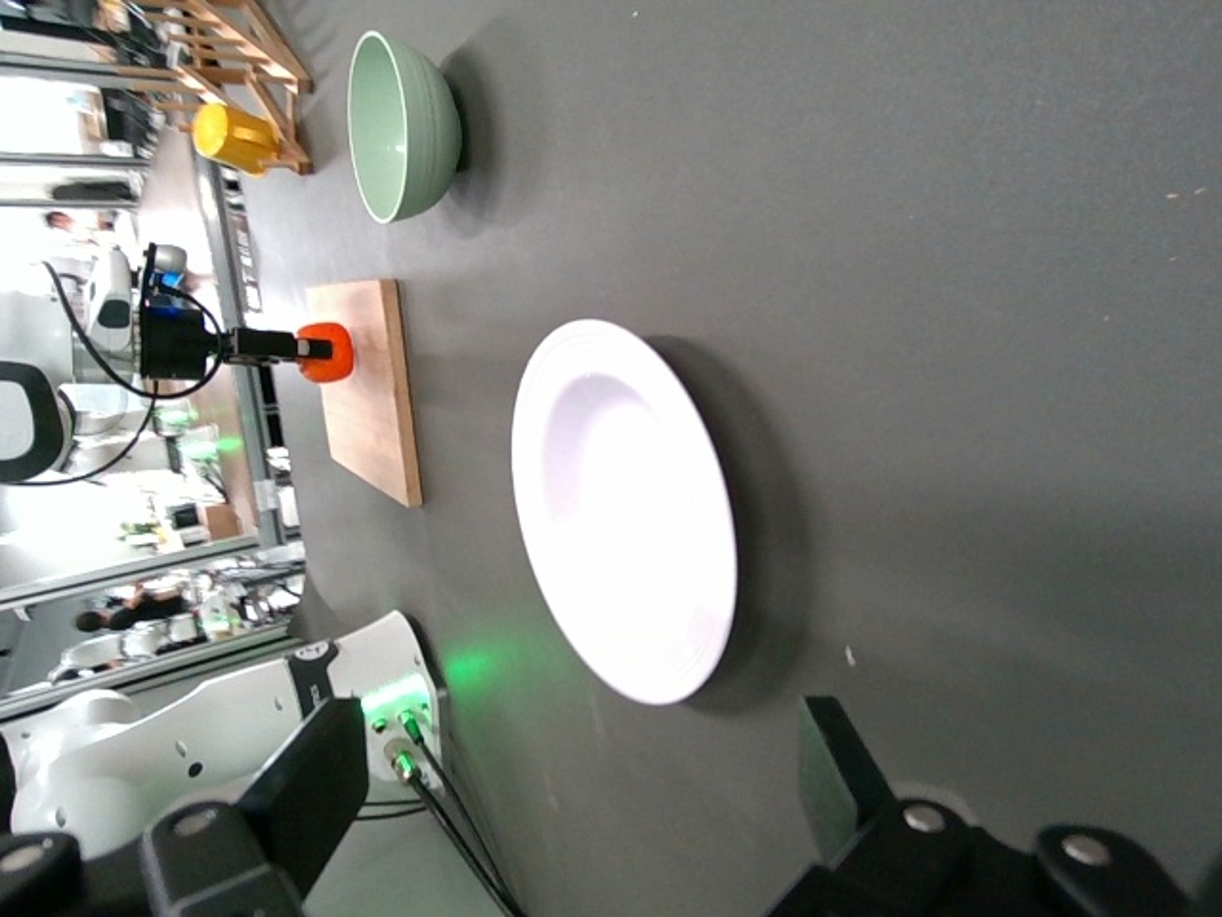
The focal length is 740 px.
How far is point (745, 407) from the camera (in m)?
0.36
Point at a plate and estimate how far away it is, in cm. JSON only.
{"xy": [625, 516], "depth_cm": 44.9}
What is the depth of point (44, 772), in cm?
66.7
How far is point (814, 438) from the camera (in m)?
0.33
